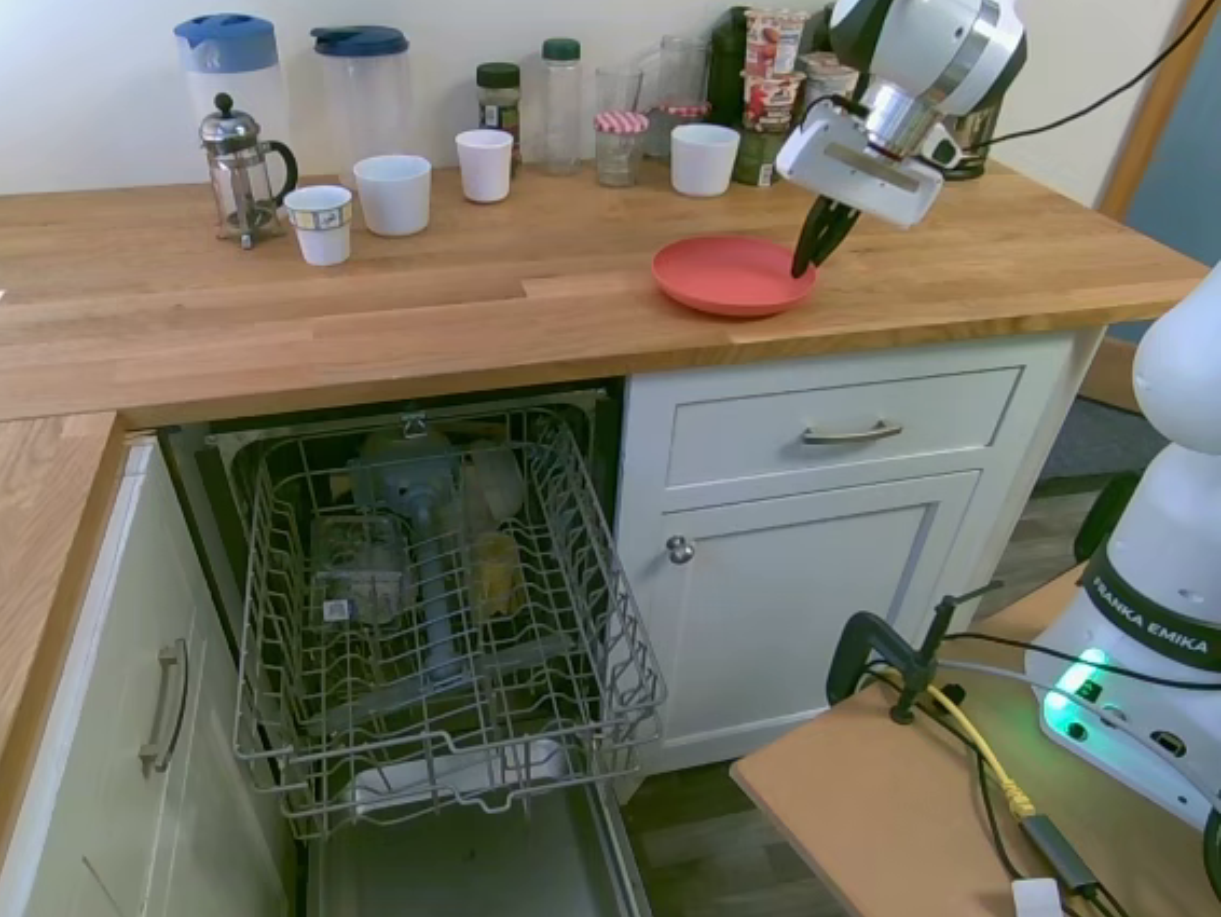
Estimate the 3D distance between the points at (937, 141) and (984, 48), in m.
0.15
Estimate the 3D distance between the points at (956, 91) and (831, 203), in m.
0.19
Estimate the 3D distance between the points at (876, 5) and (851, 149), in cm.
18.2
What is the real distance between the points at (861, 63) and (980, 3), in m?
0.11
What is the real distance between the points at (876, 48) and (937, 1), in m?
0.06
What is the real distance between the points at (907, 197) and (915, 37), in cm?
22.9
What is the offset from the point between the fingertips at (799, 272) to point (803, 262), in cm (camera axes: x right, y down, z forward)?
-0.2, -0.8, -2.1
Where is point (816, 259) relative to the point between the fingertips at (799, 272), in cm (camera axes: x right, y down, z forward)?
1.4, -1.1, -2.1
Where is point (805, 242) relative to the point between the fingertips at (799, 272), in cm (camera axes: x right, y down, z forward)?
0.0, -3.1, -2.4
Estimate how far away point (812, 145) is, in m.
0.90
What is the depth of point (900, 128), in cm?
87.6
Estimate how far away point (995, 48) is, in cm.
75.0
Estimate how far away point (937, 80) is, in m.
0.78
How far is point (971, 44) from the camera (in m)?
0.75
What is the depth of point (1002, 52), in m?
0.75
